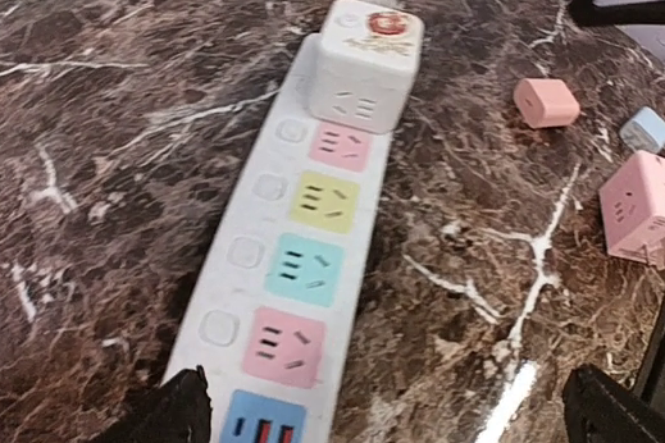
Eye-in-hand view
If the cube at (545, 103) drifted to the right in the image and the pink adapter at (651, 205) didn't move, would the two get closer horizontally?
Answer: yes
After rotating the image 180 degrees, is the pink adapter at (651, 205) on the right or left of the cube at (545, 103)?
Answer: left
